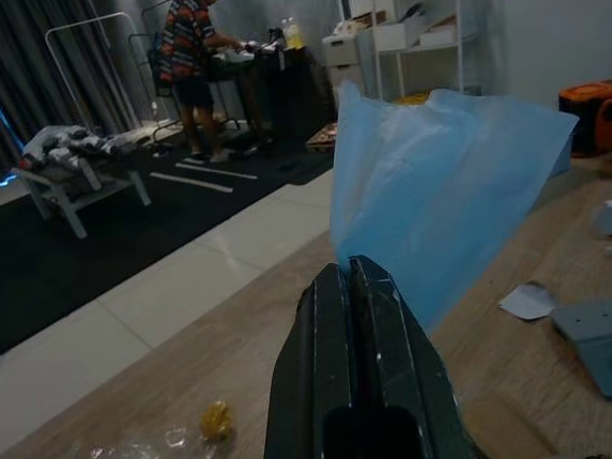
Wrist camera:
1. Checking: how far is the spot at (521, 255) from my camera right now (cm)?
about 42.3 centimetres
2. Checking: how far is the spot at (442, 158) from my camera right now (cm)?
about 12.7 centimetres
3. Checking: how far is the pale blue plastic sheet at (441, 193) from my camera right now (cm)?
about 12.6 centimetres
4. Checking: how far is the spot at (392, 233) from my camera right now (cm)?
about 12.4 centimetres
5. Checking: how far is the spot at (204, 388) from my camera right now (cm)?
about 37.0 centimetres
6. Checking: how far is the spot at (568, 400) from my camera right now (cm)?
about 28.2 centimetres
